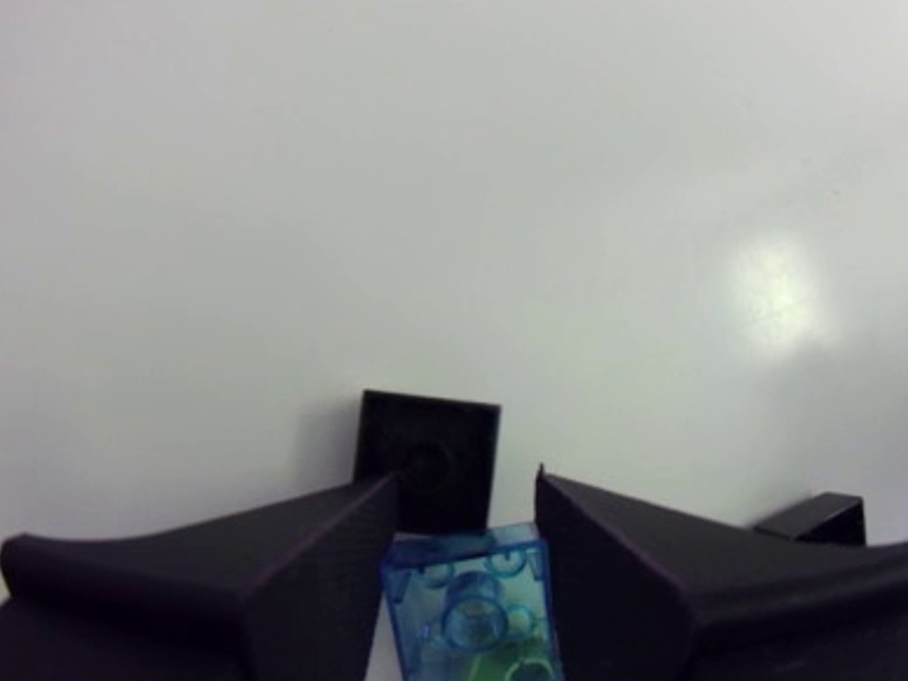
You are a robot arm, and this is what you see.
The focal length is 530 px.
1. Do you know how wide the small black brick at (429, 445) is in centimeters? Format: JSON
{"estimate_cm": 3.1}
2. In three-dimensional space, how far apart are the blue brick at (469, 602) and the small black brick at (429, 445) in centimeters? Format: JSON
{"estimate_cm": 3.6}
